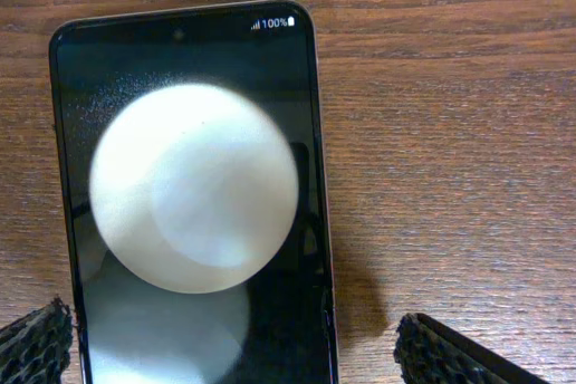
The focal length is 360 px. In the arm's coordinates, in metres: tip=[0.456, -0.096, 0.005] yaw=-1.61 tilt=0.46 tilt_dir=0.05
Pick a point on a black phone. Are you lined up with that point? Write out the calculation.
Black phone: pixel (275, 318)
Going straight down, the gripper lands at: (239, 318)
Offset right in the image ≈ 0.011 m
Offset up in the image ≈ 0.000 m
Image right, in the arm's axes = (cos(yaw), sin(yaw)) = (cos(-1.61), sin(-1.61)) = (-0.039, -0.999)
Image up, in the arm's axes = (-sin(yaw), cos(yaw)) = (0.999, -0.039)
Move = offset right × image right + offset up × image up = 0.011 × (-0.039, -0.999) + 0.000 × (0.999, -0.039) = (0.000, -0.011) m
Goal = tip + move = (0.456, -0.096) + (0.000, -0.011) = (0.456, -0.107) m
Distance to move = √(0.000² + (-0.011)²) = 0.011 m
Lined up (within 0.02 m)? 0.011 < 0.02, so yes
